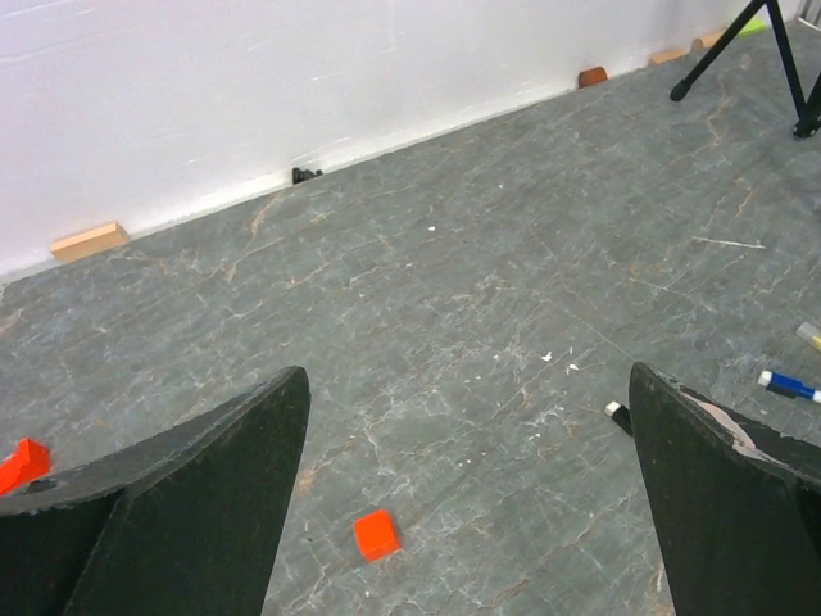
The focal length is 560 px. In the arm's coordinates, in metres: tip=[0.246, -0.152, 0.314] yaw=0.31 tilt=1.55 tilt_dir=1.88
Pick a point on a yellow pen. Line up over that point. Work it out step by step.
Yellow pen: at (811, 334)
Spot straight below the gripper: (505, 602)
Error right in the picture ≈ 0.277 m
Error up in the picture ≈ 0.204 m
Picture right, in the arm's axes = (cos(yaw), sin(yaw)) = (cos(0.31), sin(0.31)) = (0.952, 0.305)
Picture up, in the arm's axes = (-sin(yaw), cos(yaw)) = (-0.305, 0.952)
Move = error right · picture right + error up · picture up = 0.277 · (0.952, 0.305) + 0.204 · (-0.305, 0.952) = (0.201, 0.279) m
New position = tip + move = (0.246, -0.152) + (0.201, 0.279) = (0.447, 0.127) m
Distance to move = √(0.201² + 0.279²) = 0.344 m
Lined up already (within 0.02 m)? 0.344 ≥ 0.02, so no
